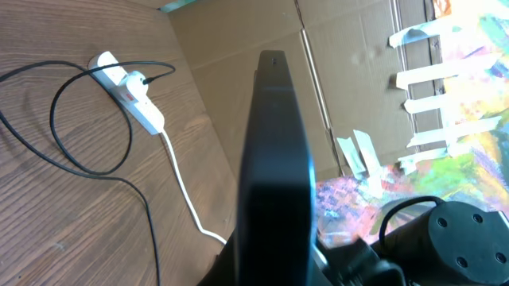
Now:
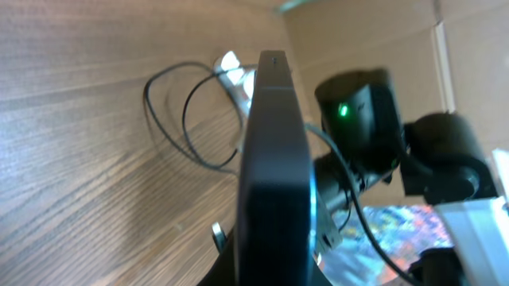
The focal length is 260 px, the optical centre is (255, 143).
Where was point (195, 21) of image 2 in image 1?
[57, 15]
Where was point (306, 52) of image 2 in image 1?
[196, 52]
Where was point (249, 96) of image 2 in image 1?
[137, 97]
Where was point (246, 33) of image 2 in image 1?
[126, 32]
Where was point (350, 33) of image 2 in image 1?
[234, 35]
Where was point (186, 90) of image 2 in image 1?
[53, 92]
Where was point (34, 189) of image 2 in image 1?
out of view
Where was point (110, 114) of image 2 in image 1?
out of view
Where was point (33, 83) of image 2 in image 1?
out of view
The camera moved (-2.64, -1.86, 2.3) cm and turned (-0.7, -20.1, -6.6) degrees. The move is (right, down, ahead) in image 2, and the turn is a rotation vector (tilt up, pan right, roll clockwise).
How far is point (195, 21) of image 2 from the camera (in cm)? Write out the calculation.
Match in image 1: (57, 15)
Lens distortion: small
With the camera's turn undone = (57, 15) rotated by (0.7, 20.1, 6.6) degrees = (186, 18)
Shift in x = 186 - 195 = -9 px, too small to triangulate
Depth ≈ 51.4 cm
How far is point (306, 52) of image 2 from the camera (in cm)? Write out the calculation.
Match in image 1: (196, 52)
Lens distortion: small
With the camera's turn undone = (196, 52) rotated by (0.7, 20.1, 6.6) degrees = (299, 48)
Shift in x = 299 - 306 = -7 px, too small to triangulate
Depth ≈ 94.8 cm
